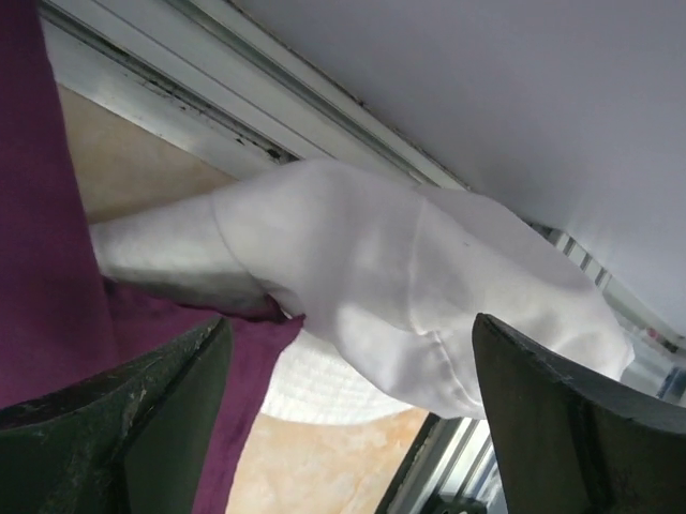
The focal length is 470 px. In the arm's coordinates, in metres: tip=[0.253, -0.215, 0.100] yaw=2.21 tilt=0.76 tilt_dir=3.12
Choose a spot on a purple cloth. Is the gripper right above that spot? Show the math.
Purple cloth: at (20, 329)
Spot straight below the gripper: (307, 291)
Gap right in the image ≈ -0.094 m
Gap up in the image ≈ -0.006 m
Image right, in the arm's axes = (cos(yaw), sin(yaw)) = (cos(2.21), sin(2.21)) = (-0.597, 0.803)
Image up, in the arm's axes = (-sin(yaw), cos(yaw)) = (-0.803, -0.597)
Move = gap right * image right + gap up * image up = -0.094 * (-0.597, 0.803) + (-0.006) * (-0.803, -0.597) = (0.061, -0.072) m
Goal = tip + move = (0.253, -0.215) + (0.061, -0.072) = (0.314, -0.287) m
Length of the move = sqrt(0.061^2 + (-0.072)^2) = 0.094 m
Lined up (within 0.02 m)? 0.094 >= 0.02, so no
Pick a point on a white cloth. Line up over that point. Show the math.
White cloth: at (387, 257)
Spot straight below the gripper: (307, 291)
Gap right in the image ≈ 0.021 m
Gap up in the image ≈ 0.016 m
Image right, in the arm's axes = (cos(yaw), sin(yaw)) = (cos(2.21), sin(2.21)) = (-0.597, 0.803)
Image up, in the arm's axes = (-sin(yaw), cos(yaw)) = (-0.803, -0.597)
Move = gap right * image right + gap up * image up = 0.021 * (-0.597, 0.803) + 0.016 * (-0.803, -0.597) = (-0.025, 0.007) m
Goal = tip + move = (0.253, -0.215) + (-0.025, 0.007) = (0.228, -0.208) m
Length of the move = sqrt((-0.025)^2 + 0.007^2) = 0.026 m
Already lined up (within 0.02 m)? 0.026 >= 0.02, so no
